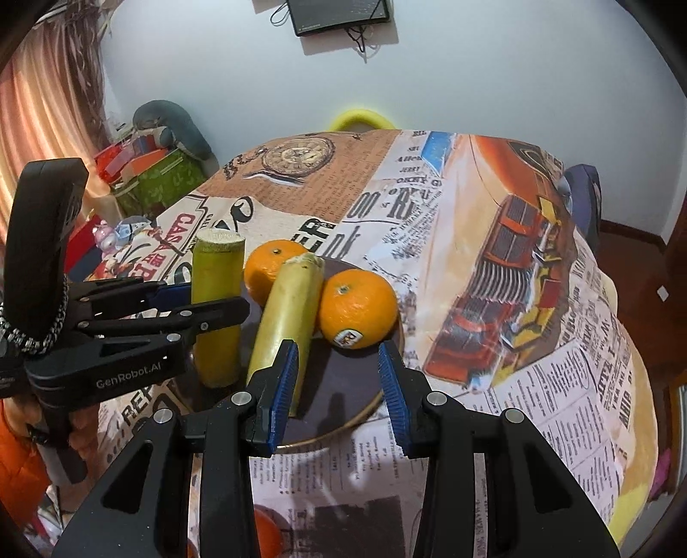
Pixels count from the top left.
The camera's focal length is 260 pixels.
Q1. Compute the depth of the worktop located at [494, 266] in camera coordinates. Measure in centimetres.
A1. 22.3 centimeters.

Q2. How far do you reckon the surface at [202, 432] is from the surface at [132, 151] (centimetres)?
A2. 165.4 centimeters.

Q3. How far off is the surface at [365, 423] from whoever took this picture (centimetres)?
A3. 15.8 centimeters.

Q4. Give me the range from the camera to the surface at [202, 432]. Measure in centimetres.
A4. 6.3 centimeters.

